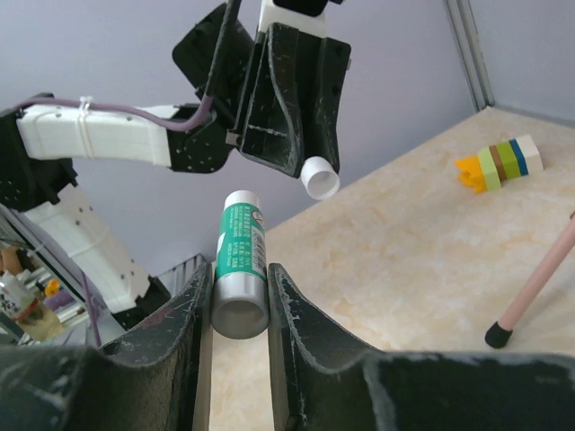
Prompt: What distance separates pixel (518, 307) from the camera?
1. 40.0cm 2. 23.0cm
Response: 1

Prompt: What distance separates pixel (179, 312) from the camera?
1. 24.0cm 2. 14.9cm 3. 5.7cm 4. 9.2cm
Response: 4

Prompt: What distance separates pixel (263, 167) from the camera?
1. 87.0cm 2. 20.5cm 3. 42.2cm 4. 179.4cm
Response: 1

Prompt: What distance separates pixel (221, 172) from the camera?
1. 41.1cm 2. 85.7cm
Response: 2

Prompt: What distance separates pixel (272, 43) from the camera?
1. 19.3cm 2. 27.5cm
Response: 2

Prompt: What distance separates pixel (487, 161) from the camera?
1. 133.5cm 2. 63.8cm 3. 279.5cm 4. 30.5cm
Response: 2

